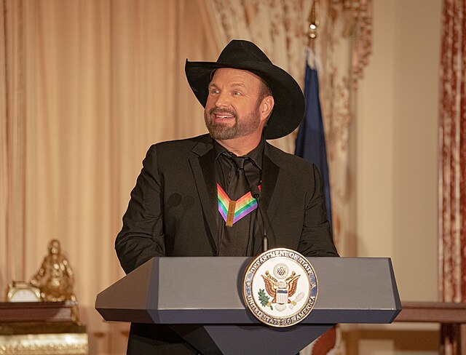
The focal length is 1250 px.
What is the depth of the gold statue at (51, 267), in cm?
761.7
